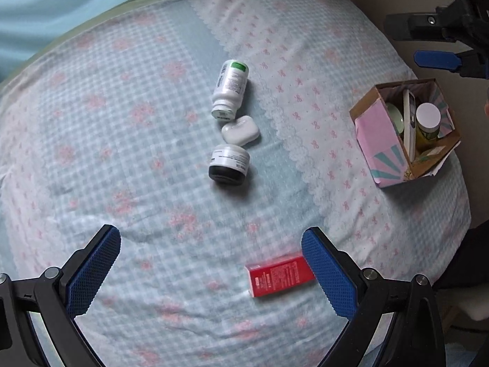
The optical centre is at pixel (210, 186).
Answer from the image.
<question>Tell me the coordinates of the white jar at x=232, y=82 in the camera's frame of reference, where the axes are x right, y up, z forward, in centimeters.</question>
<answer>(3.3, 13.6, 33.2)</answer>
